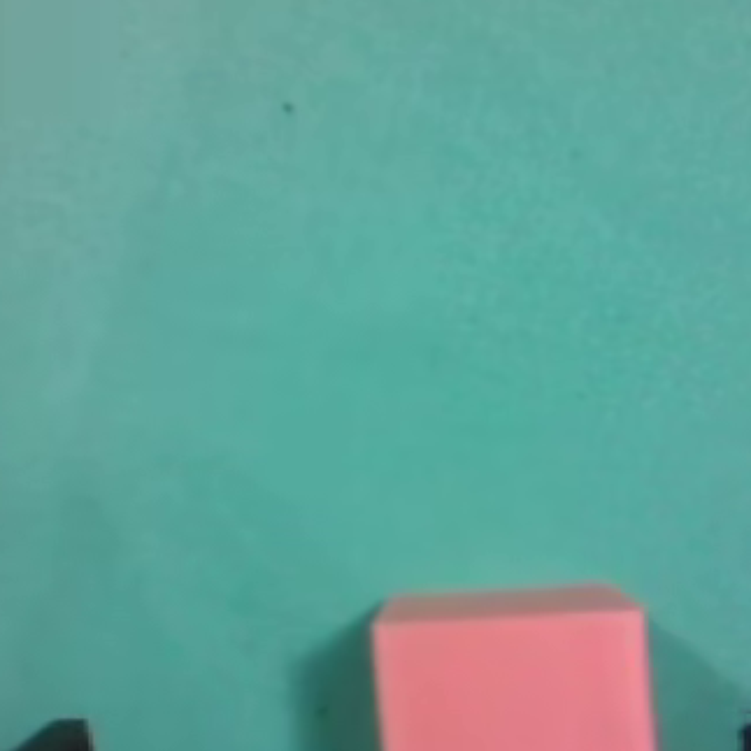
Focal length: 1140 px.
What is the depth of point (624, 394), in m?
0.169
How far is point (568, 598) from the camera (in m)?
0.156
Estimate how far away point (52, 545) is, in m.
0.176
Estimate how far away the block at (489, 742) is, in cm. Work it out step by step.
Actual span ~ 3.4 cm
Opposite edges: (381, 748), (657, 733)
Apparent span = sqrt((657 - 381)**2 + (748 - 733)**2) = 276 px
Depth = focal length * actual span / apparent span = 1140 * 3.4 / 276 = 14.0 cm
